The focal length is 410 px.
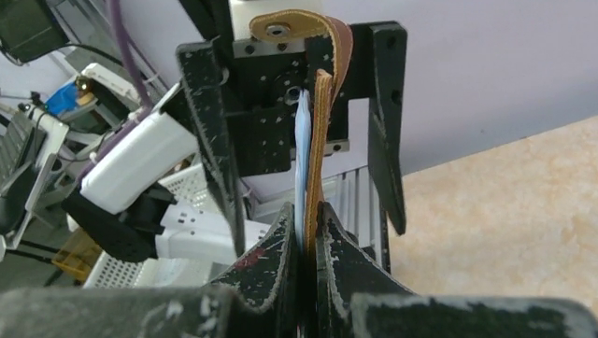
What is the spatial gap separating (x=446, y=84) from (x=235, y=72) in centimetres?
52.2

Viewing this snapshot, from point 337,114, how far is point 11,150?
0.66 m

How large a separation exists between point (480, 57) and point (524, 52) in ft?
0.22

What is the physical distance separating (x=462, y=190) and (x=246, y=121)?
0.51m

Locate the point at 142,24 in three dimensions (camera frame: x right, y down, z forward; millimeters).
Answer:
(-262, -243, 683)

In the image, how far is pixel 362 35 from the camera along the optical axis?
0.764 feet

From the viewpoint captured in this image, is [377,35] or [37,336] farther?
[377,35]

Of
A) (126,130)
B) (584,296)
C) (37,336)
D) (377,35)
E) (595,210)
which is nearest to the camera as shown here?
(37,336)

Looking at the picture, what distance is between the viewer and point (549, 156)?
0.62 metres

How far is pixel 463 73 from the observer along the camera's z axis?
0.66 meters

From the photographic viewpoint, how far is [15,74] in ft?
10.64

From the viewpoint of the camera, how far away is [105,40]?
0.69m

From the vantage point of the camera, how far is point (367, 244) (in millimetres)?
689

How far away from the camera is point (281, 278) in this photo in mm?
82

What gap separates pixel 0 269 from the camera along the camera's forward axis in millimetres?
3575

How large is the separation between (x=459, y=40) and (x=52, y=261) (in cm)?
288.8

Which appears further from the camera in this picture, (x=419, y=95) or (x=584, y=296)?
(x=419, y=95)

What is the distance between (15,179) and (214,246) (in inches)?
11.55

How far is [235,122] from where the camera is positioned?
269 mm

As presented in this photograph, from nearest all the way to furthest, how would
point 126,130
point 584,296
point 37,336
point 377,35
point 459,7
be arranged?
point 37,336 → point 377,35 → point 126,130 → point 584,296 → point 459,7

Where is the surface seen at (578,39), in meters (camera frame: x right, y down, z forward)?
(0.439, -0.203, 0.597)

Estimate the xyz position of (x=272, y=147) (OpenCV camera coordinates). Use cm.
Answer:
(-1.8, -1.6, 28.4)

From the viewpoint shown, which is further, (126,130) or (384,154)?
(126,130)
